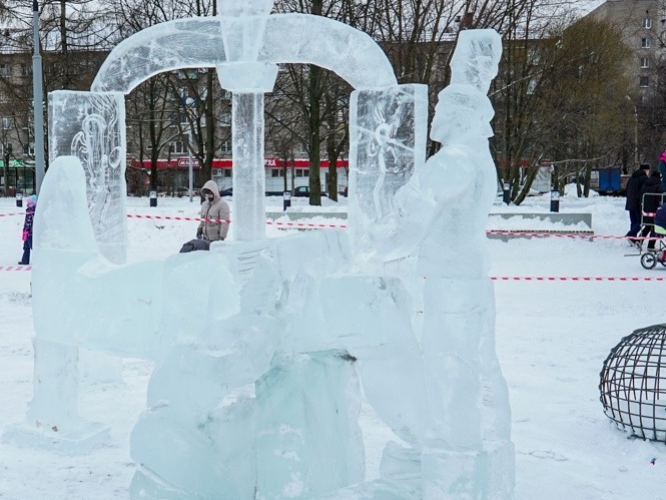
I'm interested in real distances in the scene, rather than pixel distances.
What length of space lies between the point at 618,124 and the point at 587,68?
5558 mm

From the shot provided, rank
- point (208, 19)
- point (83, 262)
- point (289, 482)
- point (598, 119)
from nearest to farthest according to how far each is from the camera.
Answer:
point (289, 482) → point (83, 262) → point (208, 19) → point (598, 119)

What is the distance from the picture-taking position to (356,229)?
19.9 feet

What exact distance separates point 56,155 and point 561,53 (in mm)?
22684

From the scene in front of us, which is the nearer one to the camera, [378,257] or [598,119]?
[378,257]

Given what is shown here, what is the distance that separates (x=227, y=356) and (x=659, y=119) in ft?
120

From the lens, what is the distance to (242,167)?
6.37 m

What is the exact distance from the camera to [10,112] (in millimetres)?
30558

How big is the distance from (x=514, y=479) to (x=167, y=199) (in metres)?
26.9

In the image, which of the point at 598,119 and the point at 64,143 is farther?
the point at 598,119

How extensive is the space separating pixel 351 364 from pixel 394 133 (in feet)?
6.61

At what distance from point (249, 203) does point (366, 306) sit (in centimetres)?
237

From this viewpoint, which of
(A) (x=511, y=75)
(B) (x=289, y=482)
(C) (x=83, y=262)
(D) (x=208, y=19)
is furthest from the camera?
(A) (x=511, y=75)

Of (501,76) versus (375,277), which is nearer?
(375,277)

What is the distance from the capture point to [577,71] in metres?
28.7

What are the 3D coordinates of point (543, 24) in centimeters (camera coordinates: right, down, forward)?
(621, -669, 2561)

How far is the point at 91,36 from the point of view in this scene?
2920 centimetres

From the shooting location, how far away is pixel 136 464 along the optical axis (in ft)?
16.7

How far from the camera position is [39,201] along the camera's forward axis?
538cm

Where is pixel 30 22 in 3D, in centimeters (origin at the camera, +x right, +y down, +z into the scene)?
(-1018, -767, 2759)

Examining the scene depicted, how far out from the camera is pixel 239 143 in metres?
6.31

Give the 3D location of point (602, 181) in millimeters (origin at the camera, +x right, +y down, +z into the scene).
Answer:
(13587, -3437, 43742)

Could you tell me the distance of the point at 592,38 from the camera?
1188 inches
